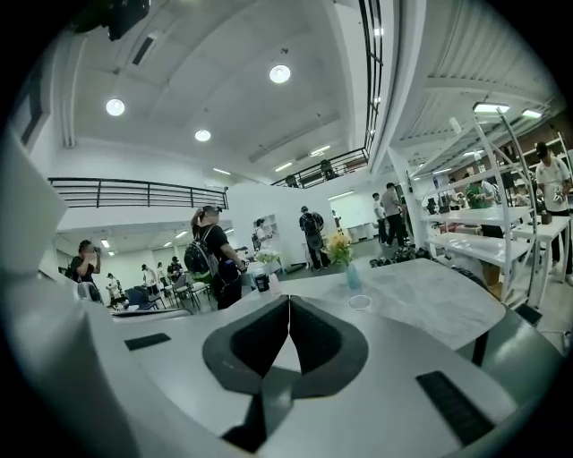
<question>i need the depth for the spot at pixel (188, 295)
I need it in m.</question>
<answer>approximately 2.98 m</answer>
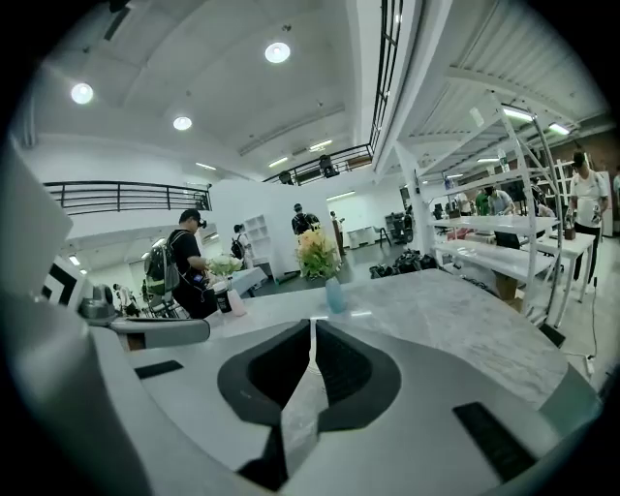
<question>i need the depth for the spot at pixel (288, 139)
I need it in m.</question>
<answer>approximately 5.17 m</answer>
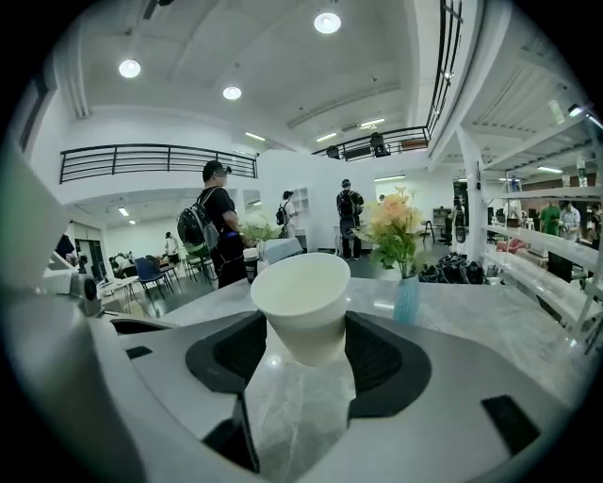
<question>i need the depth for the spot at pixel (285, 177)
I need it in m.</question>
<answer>approximately 4.03 m</answer>
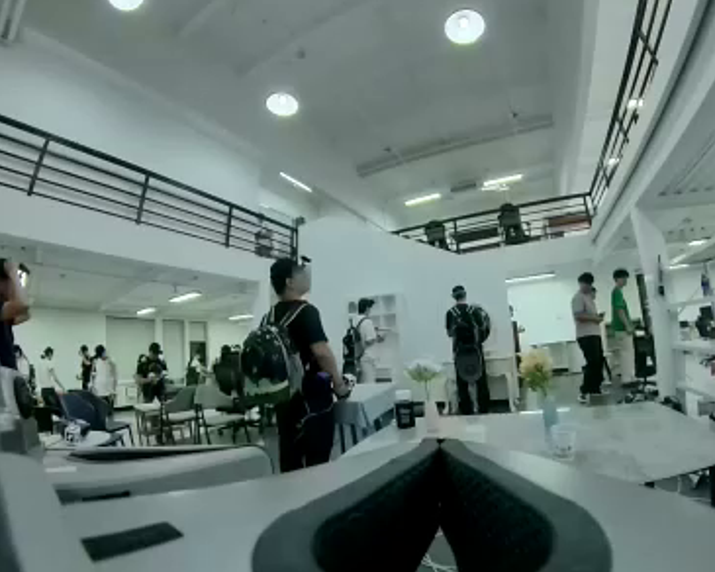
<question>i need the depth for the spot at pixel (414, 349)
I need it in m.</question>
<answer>approximately 4.39 m</answer>
